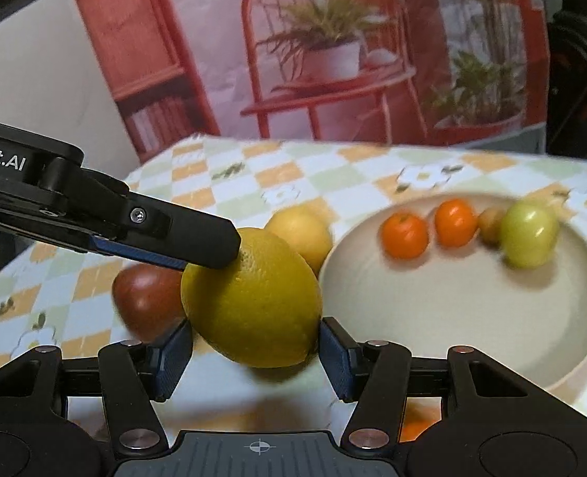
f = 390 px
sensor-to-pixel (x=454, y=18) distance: 85 centimeters.
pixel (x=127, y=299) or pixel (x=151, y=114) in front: Pixel (x=127, y=299).
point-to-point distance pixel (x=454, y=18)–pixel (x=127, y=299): 102 centimeters.
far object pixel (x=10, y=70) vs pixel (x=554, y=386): Pixel (x=10, y=70).
